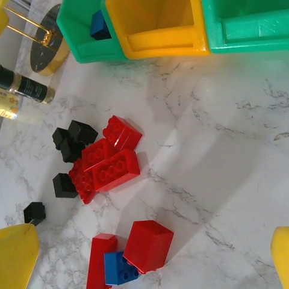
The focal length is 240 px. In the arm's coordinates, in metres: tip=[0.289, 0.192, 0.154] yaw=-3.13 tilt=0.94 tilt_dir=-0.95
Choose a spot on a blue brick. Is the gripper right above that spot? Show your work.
Blue brick: at (118, 268)
Spot straight below the gripper: (259, 227)
Gap right in the image ≈ -0.138 m
Gap up in the image ≈ -0.044 m
Image right, in the arm's axes = (cos(yaw), sin(yaw)) = (cos(-3.13), sin(-3.13)) = (-1.000, -0.012)
Image up, in the arm's axes = (-sin(yaw), cos(yaw)) = (0.012, -1.000)
Move = gap right × image right + gap up × image up = -0.138 × (-1.000, -0.012) + (-0.044) × (0.012, -1.000) = (0.137, 0.046) m
New position = tip + move = (0.289, 0.192) + (0.137, 0.046) = (0.426, 0.238) m
Distance to move = √(0.137² + 0.046²) = 0.145 m
Lined up (within 0.02 m)? 0.145 ≥ 0.02, so no
